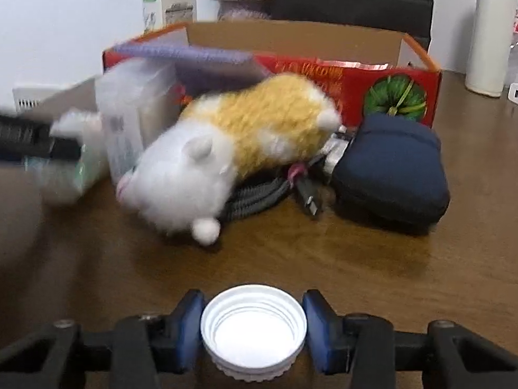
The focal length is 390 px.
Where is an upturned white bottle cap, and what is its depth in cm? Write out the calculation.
Location: (253, 348)
Edges: (200, 333), (305, 333)
Size in pixels = 305 - 200 = 105 px
Physical size ~ 3.1 cm
Depth = focal length * physical size / size in pixels = 390 * 3.1 / 105 = 11.5 cm
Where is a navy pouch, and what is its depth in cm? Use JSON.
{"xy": [390, 168], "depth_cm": 21.8}
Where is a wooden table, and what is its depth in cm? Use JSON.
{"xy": [491, 247], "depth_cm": 21.6}
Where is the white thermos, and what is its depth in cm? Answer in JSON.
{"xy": [493, 25], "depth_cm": 44.7}
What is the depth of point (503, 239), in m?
0.22
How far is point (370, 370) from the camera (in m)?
0.07
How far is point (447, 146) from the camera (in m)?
0.34
